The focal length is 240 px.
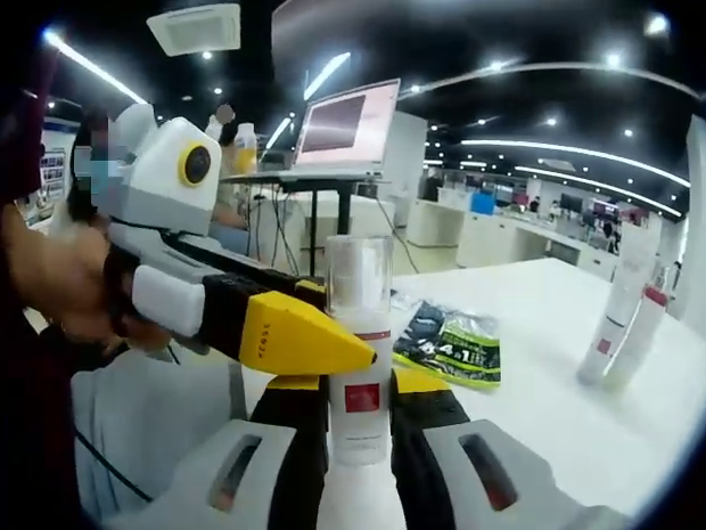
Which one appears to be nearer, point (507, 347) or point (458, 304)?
point (507, 347)

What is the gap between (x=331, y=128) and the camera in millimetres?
572

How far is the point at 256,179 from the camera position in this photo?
0.383 metres

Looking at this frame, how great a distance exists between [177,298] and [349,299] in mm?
66

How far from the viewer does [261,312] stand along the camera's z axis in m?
0.074

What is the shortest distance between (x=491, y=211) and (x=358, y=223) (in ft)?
6.190

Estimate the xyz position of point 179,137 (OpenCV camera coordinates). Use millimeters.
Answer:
(-99, -72, 96)

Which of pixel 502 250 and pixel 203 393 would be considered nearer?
pixel 203 393

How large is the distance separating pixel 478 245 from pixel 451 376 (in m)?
2.778

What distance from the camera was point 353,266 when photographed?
9.3 cm

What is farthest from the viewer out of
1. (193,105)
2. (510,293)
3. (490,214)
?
(193,105)

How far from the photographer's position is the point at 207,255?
0.132 metres

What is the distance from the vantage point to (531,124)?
2.939 meters

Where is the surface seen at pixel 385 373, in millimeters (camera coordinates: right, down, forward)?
(14, 46, 94)

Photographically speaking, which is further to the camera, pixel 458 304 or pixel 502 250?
pixel 502 250

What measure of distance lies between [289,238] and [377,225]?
0.746m

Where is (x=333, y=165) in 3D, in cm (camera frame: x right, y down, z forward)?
(-5.0, -24.6, 56.4)

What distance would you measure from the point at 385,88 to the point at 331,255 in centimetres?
56.0

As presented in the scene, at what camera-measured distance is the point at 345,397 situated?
3.61 inches

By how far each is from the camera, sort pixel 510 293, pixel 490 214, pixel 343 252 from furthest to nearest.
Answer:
pixel 490 214, pixel 510 293, pixel 343 252

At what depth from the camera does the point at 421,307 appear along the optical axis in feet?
1.080

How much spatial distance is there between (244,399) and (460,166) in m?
5.861

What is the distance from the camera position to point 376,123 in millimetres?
480
